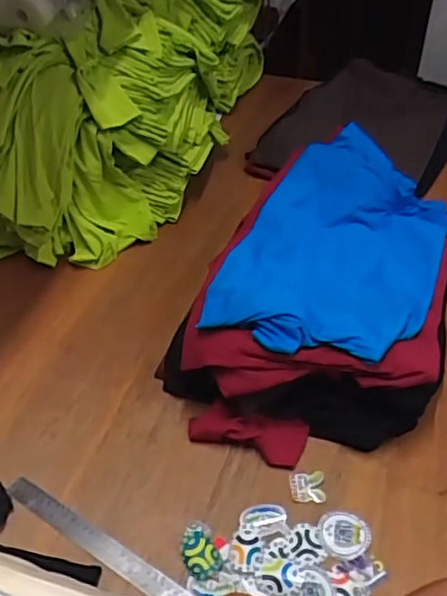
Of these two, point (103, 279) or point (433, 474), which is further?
point (103, 279)

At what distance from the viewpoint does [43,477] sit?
81.2 cm

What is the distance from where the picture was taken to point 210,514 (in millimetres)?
778

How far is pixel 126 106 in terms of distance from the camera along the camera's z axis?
1045mm

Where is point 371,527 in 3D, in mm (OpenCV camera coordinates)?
(187, 289, 762)

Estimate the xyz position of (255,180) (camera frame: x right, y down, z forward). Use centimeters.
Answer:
(6.8, -25.3, 129.0)

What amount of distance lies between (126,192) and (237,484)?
58.8 centimetres

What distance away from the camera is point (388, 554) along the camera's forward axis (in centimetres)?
73.8

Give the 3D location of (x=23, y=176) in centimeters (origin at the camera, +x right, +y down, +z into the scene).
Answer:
(-33.2, -20.1, 100.8)

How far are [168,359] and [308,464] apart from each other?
0.263m

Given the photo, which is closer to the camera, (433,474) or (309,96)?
(433,474)

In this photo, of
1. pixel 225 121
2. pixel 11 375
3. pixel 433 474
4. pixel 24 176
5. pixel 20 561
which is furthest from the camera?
pixel 225 121

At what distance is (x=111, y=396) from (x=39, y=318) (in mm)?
192

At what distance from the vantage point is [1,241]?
1114mm

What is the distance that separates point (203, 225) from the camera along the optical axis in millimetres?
1206

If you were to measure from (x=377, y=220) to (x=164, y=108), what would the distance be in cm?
43.3

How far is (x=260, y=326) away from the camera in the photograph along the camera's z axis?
793 mm

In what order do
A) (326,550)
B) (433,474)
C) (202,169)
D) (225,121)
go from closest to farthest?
(326,550) < (433,474) < (202,169) < (225,121)

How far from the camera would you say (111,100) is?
1029mm

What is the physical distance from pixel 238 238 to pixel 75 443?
0.431 m

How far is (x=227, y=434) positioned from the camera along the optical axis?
82.7 cm

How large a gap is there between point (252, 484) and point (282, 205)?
501 millimetres

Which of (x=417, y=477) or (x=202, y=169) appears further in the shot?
(x=202, y=169)
